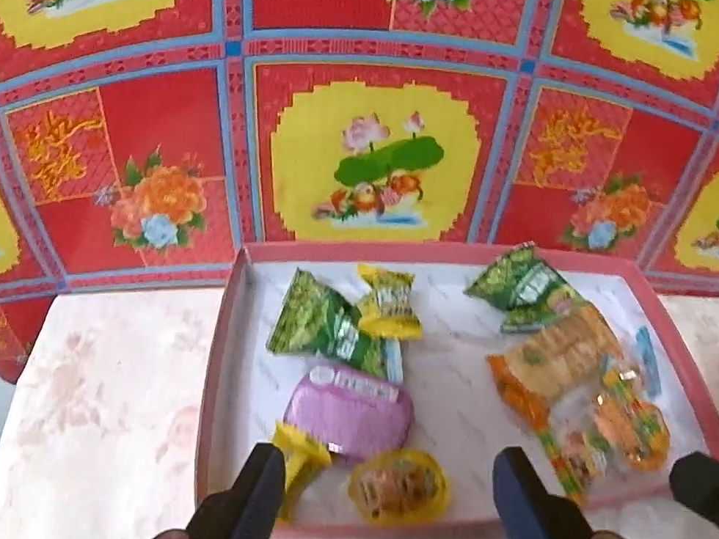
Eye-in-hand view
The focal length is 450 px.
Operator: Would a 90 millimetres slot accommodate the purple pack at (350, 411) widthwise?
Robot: yes
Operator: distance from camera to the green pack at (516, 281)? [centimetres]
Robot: 26.4 centimetres
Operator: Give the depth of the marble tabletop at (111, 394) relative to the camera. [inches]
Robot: 8.6 inches
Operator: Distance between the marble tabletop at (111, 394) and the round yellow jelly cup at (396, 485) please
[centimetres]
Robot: 16.7 centimetres
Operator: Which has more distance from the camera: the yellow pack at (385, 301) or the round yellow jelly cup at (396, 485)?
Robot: the yellow pack
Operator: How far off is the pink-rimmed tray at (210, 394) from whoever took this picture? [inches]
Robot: 7.9 inches
